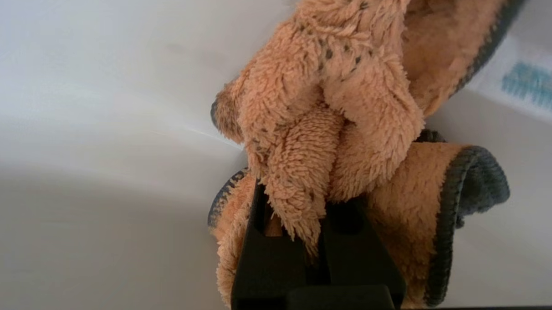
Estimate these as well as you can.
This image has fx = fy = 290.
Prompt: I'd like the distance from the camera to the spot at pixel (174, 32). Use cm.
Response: Maybe 12.2 cm.

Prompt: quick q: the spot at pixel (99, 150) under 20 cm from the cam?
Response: yes

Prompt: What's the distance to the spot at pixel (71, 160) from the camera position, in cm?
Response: Roughly 17.0 cm from the viewpoint.

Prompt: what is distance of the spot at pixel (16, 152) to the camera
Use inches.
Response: About 6.7 in from the camera.

